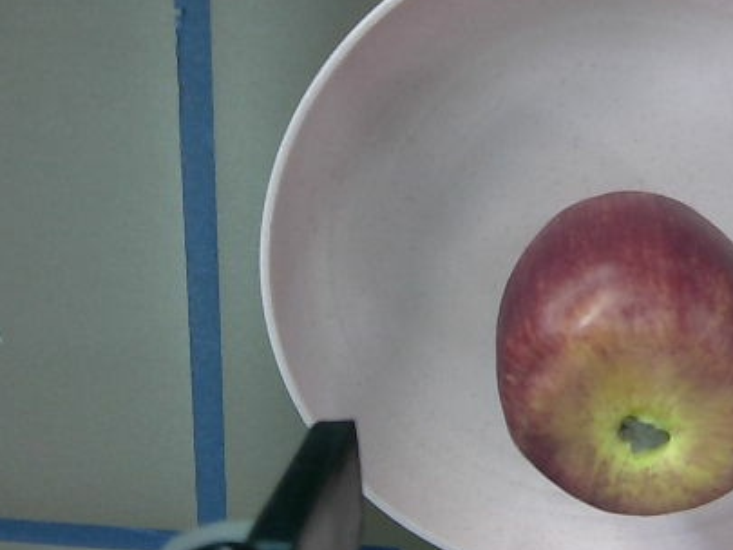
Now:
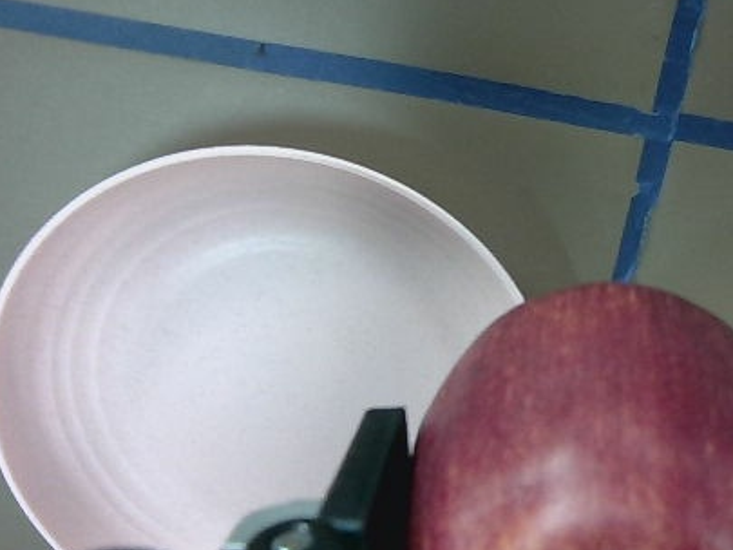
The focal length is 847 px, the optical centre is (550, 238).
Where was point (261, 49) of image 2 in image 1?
out of view
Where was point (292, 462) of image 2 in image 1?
hidden
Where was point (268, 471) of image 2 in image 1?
hidden
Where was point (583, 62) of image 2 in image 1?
out of view
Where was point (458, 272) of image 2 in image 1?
out of view
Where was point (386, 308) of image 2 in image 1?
out of view
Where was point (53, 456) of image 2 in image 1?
[330, 364]
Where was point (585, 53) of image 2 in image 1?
out of view
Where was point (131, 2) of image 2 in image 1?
out of view
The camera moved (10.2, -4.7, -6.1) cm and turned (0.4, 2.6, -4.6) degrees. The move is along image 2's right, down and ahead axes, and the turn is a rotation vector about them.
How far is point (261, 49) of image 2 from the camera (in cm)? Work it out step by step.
In image 1: out of view, so can't triangulate
Estimated depth ≈ 28.3 cm
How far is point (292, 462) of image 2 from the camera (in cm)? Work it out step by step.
In image 1: hidden, so can't triangulate
Estimated depth ≈ 32.4 cm
